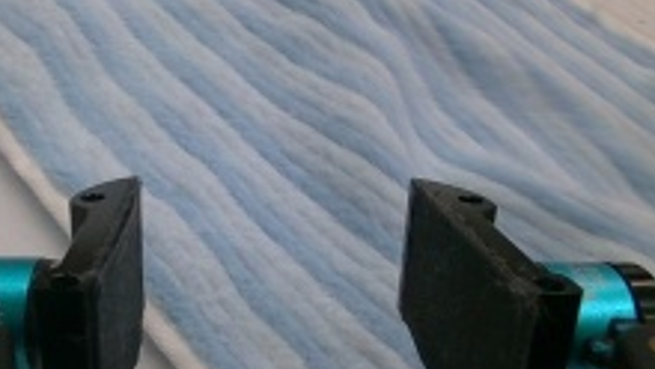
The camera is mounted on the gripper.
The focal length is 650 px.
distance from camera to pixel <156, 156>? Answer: About 18.2 centimeters.
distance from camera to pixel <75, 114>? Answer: About 18.2 centimeters.
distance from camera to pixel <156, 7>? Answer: About 22.7 centimeters.
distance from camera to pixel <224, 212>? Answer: About 17.7 centimeters.
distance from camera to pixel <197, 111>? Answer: About 19.9 centimeters.
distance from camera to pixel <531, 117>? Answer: About 25.2 centimeters.
